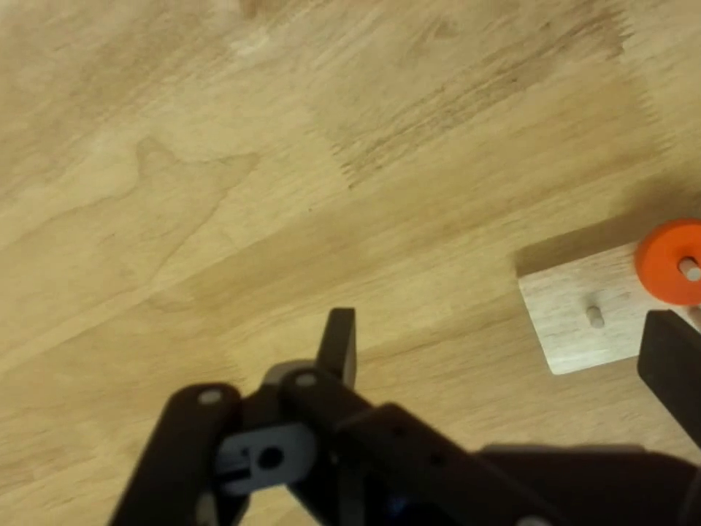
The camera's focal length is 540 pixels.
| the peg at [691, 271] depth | 20.3 cm |
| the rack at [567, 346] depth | 24.5 cm |
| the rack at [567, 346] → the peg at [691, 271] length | 6.5 cm |
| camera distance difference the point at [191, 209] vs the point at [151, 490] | 19.7 cm |
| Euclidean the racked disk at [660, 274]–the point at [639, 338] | 3.7 cm |
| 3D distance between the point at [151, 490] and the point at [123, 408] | 28.6 cm |
